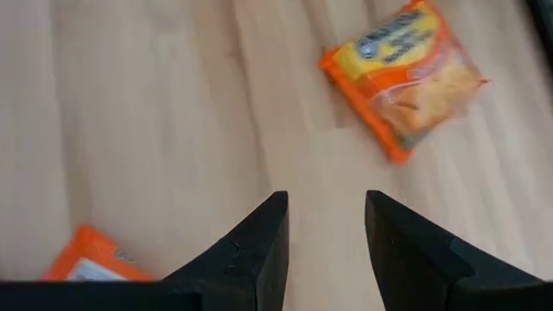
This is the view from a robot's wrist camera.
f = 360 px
How far does the camera sit from the orange packet at column 406, row 72, in inches? No need to be exact. Don't use digits.
=> Twelve inches.
depth check: the point at column 73, row 191 beyond the point at column 478, row 103? Answer yes or no.
=> No.
When you look at this picture and think about how far things are from the camera, which would you say is nearer, the point at column 293, row 257 or the point at column 323, row 55?
=> The point at column 293, row 257.
Tell me if the point at column 178, row 77 is nearer to the camera than 8.3 inches. Answer yes or no.
=> No.
Depth estimate for the point at column 524, row 100, please. Answer in inches. No need to be exact. Don't use digits.
=> Sixteen inches.
is the point at column 116, row 205 further away than 7 inches from cam
Answer yes or no.
=> Yes.
Not the pixel distance, the real one: how far is the point at column 478, row 103 from the orange packet at column 406, row 72, in inches? No need to be exact. Don't use digits.
=> Five inches.
